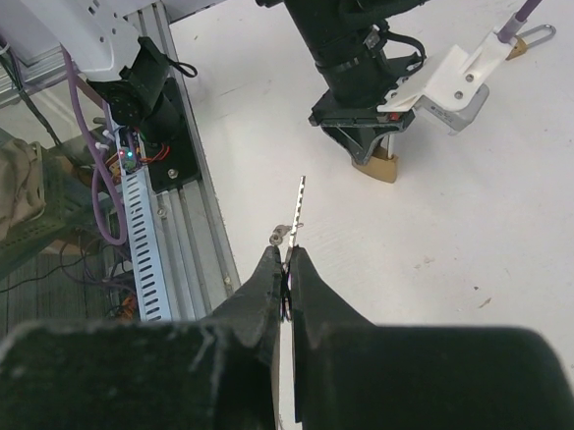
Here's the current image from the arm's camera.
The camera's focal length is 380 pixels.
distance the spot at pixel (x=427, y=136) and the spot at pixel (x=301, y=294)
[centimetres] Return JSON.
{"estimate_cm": 42.4}

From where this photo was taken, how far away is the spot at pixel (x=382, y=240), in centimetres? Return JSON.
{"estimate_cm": 42.8}

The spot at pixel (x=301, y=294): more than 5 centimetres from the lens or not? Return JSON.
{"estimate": true}

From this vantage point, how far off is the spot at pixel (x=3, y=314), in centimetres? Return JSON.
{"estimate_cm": 145.5}

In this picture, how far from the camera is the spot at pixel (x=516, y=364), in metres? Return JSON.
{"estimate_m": 0.032}

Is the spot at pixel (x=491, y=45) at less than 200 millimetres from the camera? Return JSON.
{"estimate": false}

